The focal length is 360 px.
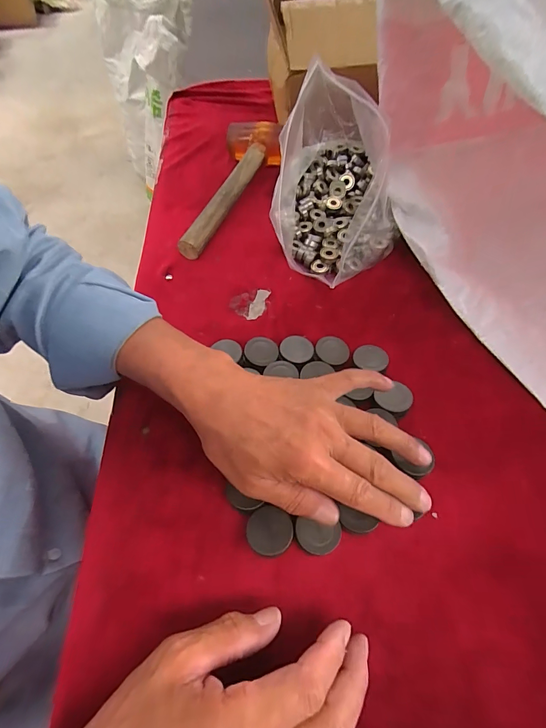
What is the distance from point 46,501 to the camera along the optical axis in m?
0.361

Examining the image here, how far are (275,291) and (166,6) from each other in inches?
71.62

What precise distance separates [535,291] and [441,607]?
1.112ft

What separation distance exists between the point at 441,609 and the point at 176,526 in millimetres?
193

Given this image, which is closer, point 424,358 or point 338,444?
point 338,444

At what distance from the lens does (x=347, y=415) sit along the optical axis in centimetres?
25.4

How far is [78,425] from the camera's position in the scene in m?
0.478

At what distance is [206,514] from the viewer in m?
0.277

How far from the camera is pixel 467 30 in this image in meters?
0.301

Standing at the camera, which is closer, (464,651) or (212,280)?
(464,651)

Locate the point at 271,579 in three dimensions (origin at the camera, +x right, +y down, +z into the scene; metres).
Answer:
(-0.001, 0.152, 0.255)

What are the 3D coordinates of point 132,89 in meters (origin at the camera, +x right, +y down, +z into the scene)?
(-0.610, -1.191, 1.558)

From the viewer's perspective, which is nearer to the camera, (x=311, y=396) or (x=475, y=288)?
(x=311, y=396)

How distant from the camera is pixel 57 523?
0.356 m

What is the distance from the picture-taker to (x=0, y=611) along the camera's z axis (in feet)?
0.948

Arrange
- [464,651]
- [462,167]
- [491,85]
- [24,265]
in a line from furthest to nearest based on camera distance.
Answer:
[462,167]
[491,85]
[24,265]
[464,651]

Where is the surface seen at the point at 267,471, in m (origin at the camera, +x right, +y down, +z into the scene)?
(-0.004, 0.069, 0.233)

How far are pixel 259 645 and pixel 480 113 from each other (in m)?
0.605

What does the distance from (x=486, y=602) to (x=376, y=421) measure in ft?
0.458

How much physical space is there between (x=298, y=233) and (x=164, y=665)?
0.420 m

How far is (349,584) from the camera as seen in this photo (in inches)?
9.87

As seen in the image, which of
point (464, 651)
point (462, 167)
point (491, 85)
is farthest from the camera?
point (462, 167)

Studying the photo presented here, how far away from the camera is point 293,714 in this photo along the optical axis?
17.1cm
